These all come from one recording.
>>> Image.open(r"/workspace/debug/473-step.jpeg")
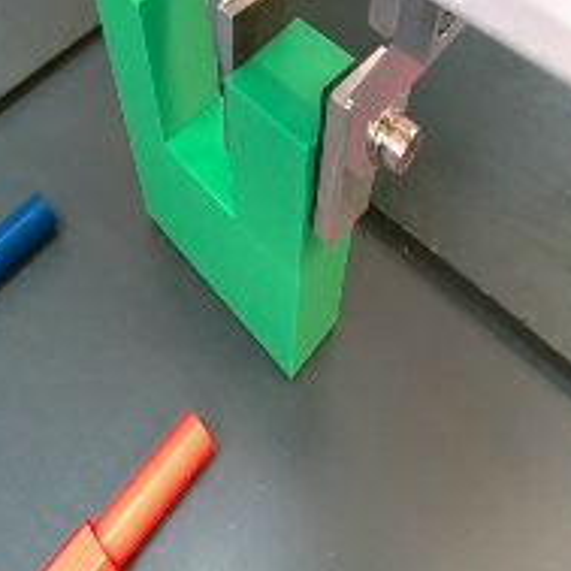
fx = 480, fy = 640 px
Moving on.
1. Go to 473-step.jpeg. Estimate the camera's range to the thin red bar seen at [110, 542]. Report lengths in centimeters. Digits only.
15.7
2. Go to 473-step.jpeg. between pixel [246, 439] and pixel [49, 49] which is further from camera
pixel [49, 49]
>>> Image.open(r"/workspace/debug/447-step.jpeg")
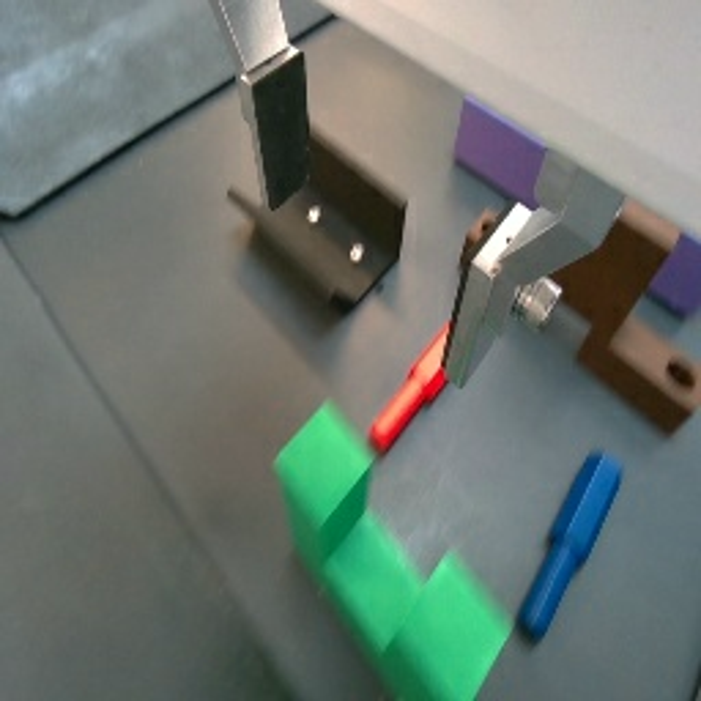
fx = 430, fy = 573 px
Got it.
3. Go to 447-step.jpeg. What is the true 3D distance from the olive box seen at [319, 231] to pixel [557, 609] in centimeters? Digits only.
27.3
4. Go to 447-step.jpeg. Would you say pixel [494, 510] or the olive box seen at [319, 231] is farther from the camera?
olive box seen at [319, 231]
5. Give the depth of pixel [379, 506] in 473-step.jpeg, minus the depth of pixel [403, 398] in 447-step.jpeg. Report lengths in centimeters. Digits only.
-10.9
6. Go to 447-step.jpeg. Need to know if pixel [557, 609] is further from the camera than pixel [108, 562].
Yes.
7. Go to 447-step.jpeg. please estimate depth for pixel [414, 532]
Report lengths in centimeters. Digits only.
27.0
